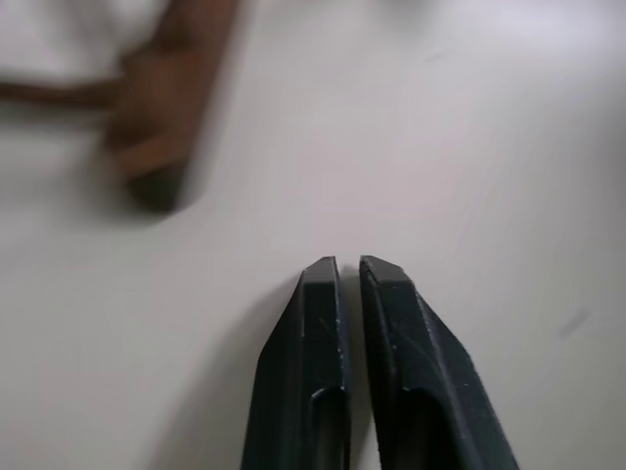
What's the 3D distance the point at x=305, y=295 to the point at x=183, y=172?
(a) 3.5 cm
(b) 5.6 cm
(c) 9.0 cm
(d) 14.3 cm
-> b
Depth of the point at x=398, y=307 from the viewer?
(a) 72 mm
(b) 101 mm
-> a
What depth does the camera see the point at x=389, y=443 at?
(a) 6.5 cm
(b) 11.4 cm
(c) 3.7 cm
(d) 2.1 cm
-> a
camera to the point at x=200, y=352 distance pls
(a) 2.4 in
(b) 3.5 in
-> b
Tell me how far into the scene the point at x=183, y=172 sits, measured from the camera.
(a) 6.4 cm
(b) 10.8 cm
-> b
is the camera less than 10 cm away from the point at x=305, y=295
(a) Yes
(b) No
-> a
